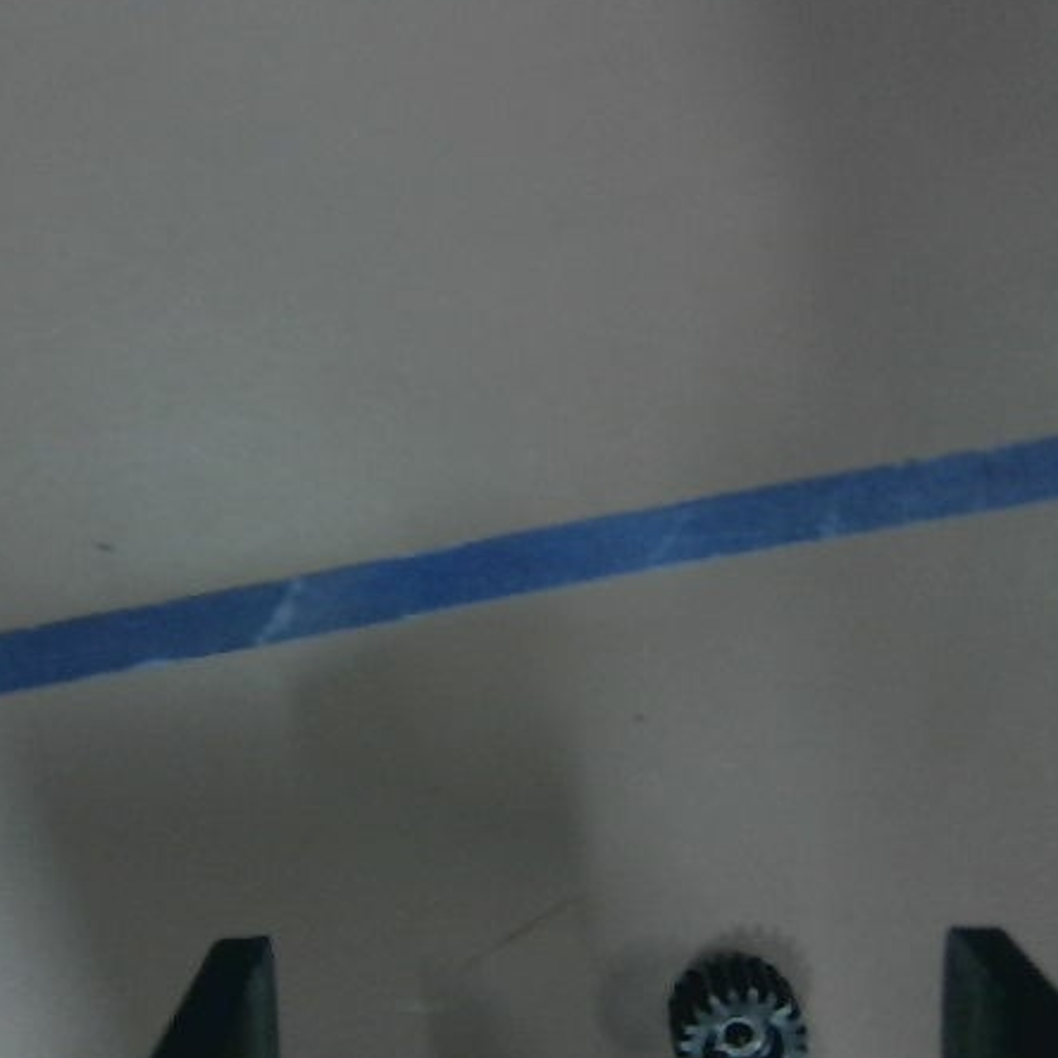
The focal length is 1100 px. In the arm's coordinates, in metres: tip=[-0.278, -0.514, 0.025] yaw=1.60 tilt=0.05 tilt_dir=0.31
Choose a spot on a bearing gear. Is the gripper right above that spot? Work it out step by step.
Bearing gear: pixel (735, 1011)
Going straight down, the gripper lands at: (589, 881)
Offset right in the picture ≈ 0.023 m
Offset up in the picture ≈ -0.021 m
Picture right, in the arm's axes = (cos(yaw), sin(yaw)) = (cos(1.60), sin(1.60)) = (-0.029, 1.000)
Picture up, in the arm's axes = (-sin(yaw), cos(yaw)) = (-1.000, -0.029)
Move = offset right · picture right + offset up · picture up = 0.023 · (-0.029, 1.000) + (-0.021) · (-1.000, -0.029) = (0.020, 0.024) m
Target = tip + move = (-0.278, -0.514) + (0.020, 0.024) = (-0.258, -0.490) m
Distance to move = √(0.020² + 0.024²) = 0.031 m
Lined up (within 0.02 m)? 0.031 ≥ 0.02, so no
